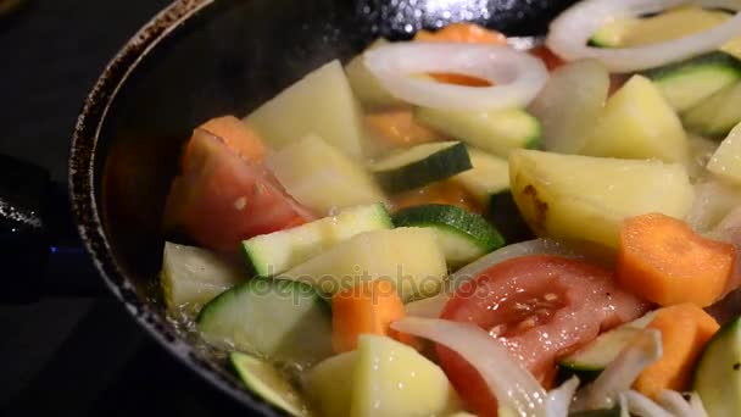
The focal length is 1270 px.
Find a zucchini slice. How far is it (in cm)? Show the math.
Location: (311, 239)
Edge pixels: (248, 261), (388, 212)
Apparent size = sqrt((388 - 248)**2 + (261 - 212)**2) = 148 px
Physical size ~ 4.3 cm
Depth = focal length * physical size / apparent size = 1270 * 4.3 / 148 = 36.9 cm
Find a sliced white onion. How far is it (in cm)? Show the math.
Location: (461, 61)
Edge pixels: (366, 66), (544, 81)
Apparent size = sqrt((544 - 366)**2 + (81 - 66)**2) = 179 px
Physical size ~ 6.3 cm
Depth = focal length * physical size / apparent size = 1270 * 6.3 / 179 = 44.7 cm
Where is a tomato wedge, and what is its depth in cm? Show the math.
Location: (227, 198)
Edge pixels: (174, 181), (305, 222)
Apparent size = sqrt((305 - 174)**2 + (222 - 181)**2) = 137 px
Physical size ~ 4.2 cm
Depth = focal length * physical size / apparent size = 1270 * 4.2 / 137 = 38.9 cm
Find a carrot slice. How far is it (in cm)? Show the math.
Location: (672, 261)
Edge pixels: (620, 245), (728, 279)
Apparent size = sqrt((728 - 620)**2 + (279 - 245)**2) = 113 px
Physical size ~ 3.2 cm
Depth = focal length * physical size / apparent size = 1270 * 3.2 / 113 = 36.0 cm
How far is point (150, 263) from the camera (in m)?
0.382
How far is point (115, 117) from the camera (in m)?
0.375
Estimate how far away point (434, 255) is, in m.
0.368
